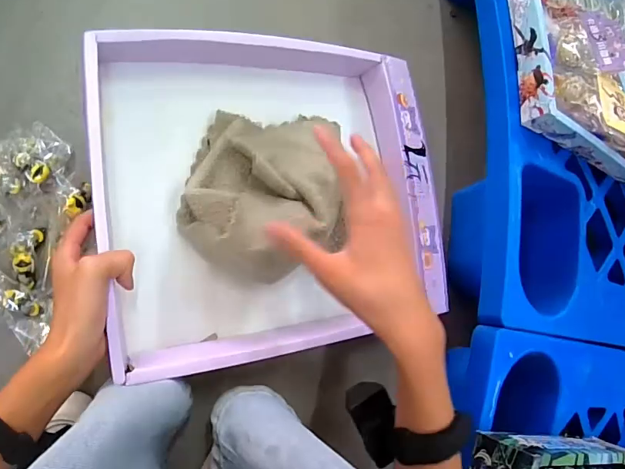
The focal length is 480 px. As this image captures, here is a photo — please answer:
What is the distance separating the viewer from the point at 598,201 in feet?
1.59

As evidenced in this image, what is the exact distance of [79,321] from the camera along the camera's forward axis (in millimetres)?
286

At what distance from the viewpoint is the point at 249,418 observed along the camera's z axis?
312 mm

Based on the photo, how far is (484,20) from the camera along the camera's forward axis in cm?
47.5

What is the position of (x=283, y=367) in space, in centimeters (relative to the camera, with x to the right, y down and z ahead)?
(-2.9, 14.4, 50.2)

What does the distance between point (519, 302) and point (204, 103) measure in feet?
1.13

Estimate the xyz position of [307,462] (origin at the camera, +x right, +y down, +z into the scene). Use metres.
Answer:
(0.001, 0.121, 0.234)

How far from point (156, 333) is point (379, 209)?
20.8 centimetres

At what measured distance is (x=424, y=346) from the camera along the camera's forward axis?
300mm

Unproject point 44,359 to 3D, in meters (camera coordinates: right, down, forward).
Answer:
(-0.179, 0.082, 0.275)

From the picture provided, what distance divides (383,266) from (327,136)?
101 millimetres

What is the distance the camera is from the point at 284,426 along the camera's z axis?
0.28m

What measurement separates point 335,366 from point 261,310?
118mm

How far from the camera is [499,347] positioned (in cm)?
40.9

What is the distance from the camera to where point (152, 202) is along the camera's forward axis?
14.94 inches

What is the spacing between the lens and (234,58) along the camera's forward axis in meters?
0.44
